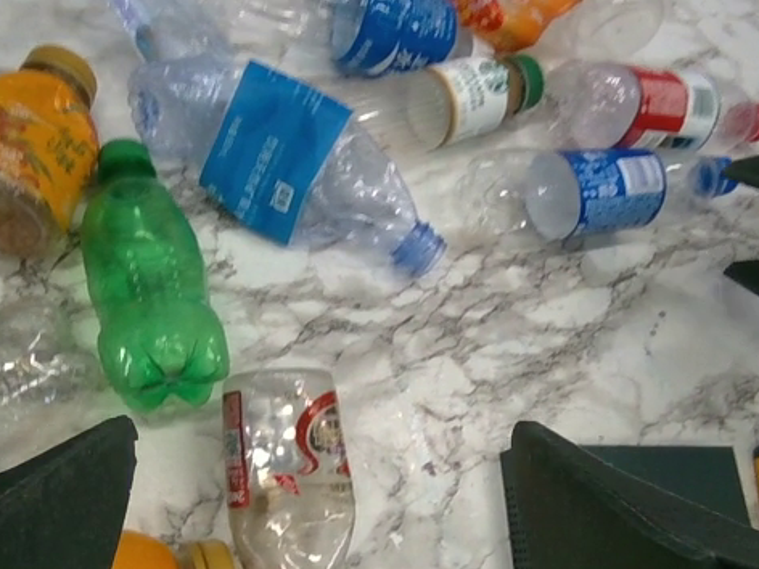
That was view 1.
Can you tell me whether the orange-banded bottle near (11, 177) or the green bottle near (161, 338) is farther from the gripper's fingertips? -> The orange-banded bottle
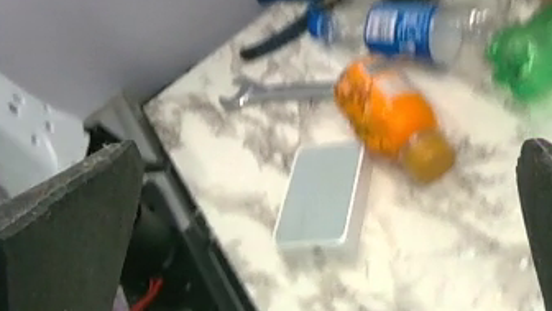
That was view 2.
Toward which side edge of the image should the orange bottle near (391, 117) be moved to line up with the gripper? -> Left
